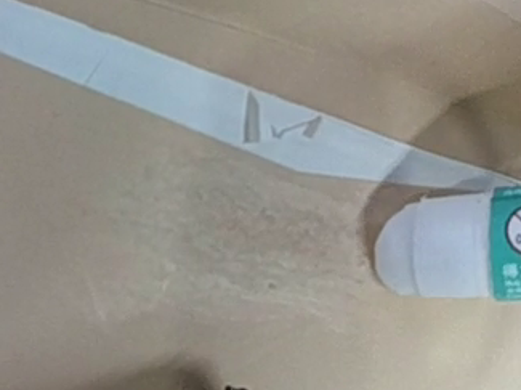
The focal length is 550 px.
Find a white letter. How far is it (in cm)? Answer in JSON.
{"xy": [137, 77], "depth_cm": 10.7}
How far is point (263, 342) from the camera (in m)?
0.102
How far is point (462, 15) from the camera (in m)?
0.110
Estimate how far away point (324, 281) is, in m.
0.108
